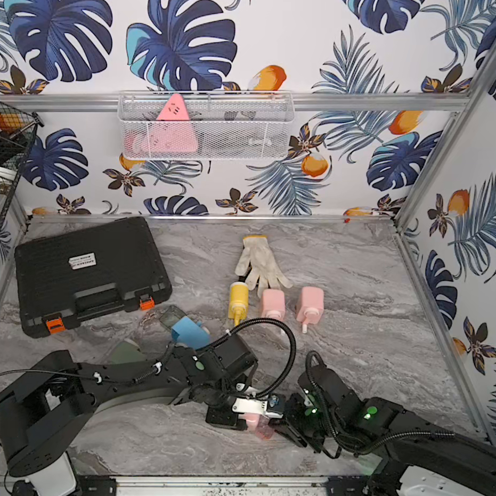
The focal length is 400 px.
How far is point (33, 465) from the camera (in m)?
0.460
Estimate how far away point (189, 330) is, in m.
0.942
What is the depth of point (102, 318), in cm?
101.3
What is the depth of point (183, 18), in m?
0.820
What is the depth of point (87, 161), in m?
1.125
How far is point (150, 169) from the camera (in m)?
1.149
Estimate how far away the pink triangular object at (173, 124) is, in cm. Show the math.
Edges: (173, 93), (173, 154)
Real size ≈ 13.6 cm
Size in pixels = 154 - 93 = 61 px
Depth = focal length · real size / size in pixels = 400 · 13.6 / 61 = 89.2 cm
